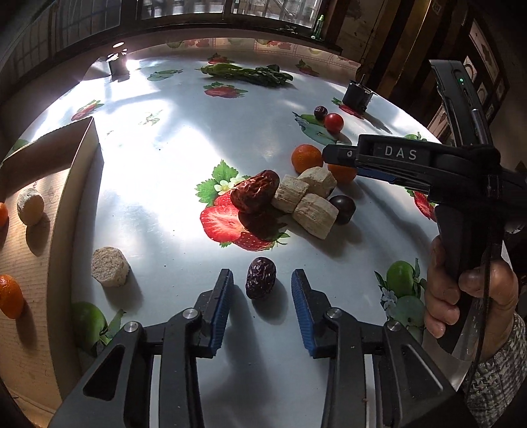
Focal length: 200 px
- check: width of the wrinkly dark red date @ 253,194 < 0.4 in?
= No.
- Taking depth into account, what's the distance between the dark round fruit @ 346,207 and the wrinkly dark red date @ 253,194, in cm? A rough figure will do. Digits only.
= 8
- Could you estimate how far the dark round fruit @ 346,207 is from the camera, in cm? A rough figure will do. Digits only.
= 16
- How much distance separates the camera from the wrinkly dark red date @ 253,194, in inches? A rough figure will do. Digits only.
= 6
